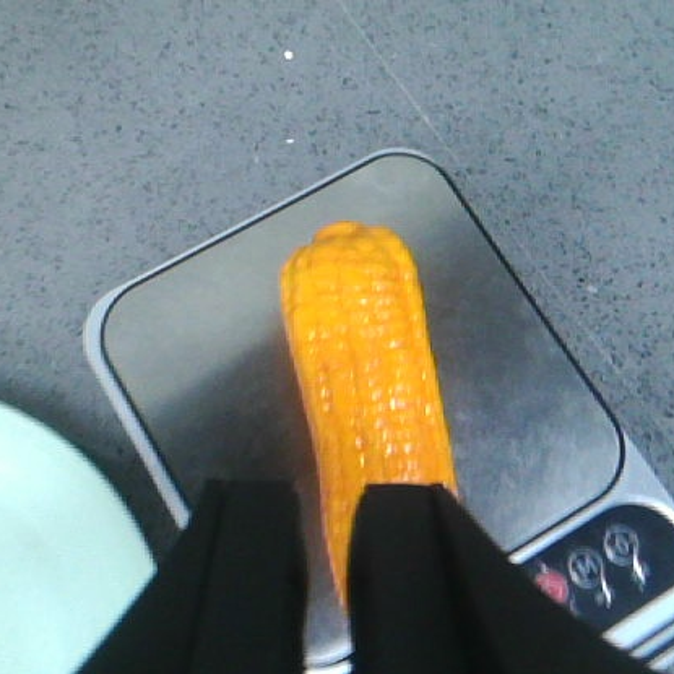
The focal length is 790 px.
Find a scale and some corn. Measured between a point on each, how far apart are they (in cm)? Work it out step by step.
Scale: pixel (184, 341), depth: about 26.7 cm
Corn: pixel (349, 285), depth: about 23.2 cm
Difference across the image: about 5.7 cm
Depth difference = 26.7 - 23.2 = 3.5 cm
Total distance = sqrt(difference across the image^2 + depth difference^2) = sqrt(5.7^2 + 3.5^2) = 6.7 cm
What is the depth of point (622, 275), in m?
0.311
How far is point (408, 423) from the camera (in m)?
0.224
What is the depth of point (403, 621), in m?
0.085
